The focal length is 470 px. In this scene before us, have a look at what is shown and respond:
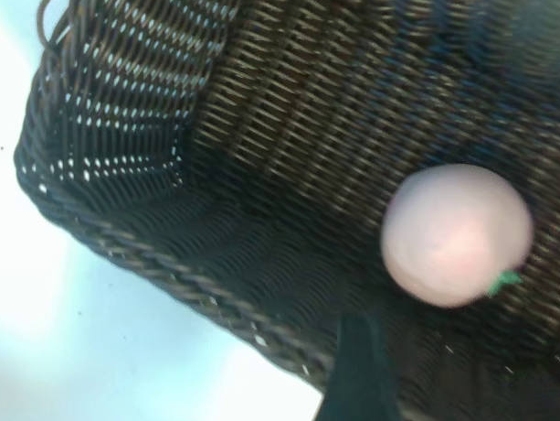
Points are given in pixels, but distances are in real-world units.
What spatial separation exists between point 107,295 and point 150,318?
3.8 centimetres

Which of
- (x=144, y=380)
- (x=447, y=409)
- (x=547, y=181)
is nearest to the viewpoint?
(x=447, y=409)

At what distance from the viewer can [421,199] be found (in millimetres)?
198

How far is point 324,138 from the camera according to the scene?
270 millimetres

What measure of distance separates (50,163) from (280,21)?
149 mm

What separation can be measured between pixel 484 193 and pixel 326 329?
0.09 meters

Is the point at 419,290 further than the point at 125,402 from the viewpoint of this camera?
No

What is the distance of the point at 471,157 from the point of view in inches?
9.79

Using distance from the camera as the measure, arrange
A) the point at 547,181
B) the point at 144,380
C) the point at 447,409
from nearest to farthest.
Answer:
the point at 447,409 → the point at 547,181 → the point at 144,380

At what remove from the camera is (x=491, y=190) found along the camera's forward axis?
0.20 metres

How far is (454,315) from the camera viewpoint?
0.802ft

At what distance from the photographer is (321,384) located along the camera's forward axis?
175mm

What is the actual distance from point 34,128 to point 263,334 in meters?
0.14

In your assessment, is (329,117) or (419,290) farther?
(329,117)

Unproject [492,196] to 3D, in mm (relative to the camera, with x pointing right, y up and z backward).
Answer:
(87, 6, -193)

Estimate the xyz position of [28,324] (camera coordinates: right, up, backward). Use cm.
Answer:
(-18.8, -8.5, -35.7)

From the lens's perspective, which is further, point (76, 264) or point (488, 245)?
point (76, 264)

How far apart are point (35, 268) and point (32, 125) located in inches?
6.85

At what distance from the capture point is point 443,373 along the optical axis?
0.20m

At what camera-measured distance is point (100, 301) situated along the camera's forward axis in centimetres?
33.9

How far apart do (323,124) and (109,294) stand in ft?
0.64

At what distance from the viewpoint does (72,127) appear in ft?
0.75

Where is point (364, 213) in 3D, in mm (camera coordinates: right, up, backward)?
(48, -2, -264)
